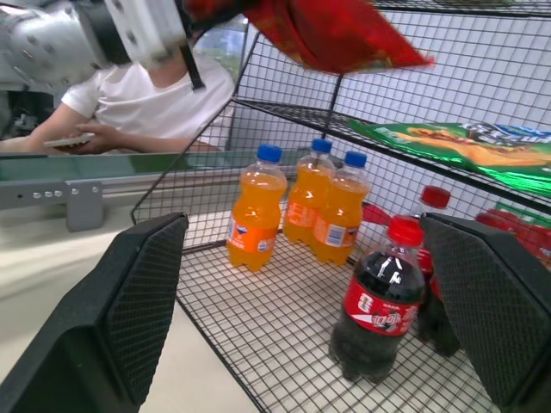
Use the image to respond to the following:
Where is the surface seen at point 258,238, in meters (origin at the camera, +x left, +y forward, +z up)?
(0.017, 0.409, -0.039)

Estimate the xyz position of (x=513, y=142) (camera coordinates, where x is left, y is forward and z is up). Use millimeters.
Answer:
(-198, 278, 52)

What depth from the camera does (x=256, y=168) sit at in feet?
1.313

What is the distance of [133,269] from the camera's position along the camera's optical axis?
0.068m

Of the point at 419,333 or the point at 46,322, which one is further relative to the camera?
the point at 419,333

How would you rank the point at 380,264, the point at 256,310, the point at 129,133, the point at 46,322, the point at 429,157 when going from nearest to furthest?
the point at 46,322 < the point at 429,157 < the point at 380,264 < the point at 256,310 < the point at 129,133

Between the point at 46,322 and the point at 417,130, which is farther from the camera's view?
the point at 417,130

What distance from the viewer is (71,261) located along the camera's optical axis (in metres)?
0.385

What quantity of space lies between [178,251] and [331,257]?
399 mm

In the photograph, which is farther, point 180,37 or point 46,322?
point 180,37

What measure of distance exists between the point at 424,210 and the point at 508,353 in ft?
1.099

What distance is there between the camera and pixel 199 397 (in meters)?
0.268

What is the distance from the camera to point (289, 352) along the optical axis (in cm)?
33.1

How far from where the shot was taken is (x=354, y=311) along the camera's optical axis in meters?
0.291

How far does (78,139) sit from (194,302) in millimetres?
673

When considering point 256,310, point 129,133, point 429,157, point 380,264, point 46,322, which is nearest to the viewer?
point 46,322

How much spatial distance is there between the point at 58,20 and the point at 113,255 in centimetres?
24.1

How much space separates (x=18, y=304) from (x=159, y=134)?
716mm

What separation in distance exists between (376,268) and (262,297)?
0.524 feet

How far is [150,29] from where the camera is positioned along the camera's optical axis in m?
0.223

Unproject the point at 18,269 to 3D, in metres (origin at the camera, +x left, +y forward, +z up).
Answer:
(0.272, 0.356, -0.068)

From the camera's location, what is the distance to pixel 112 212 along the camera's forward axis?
49.7 cm

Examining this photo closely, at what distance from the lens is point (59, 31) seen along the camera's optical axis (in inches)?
9.08
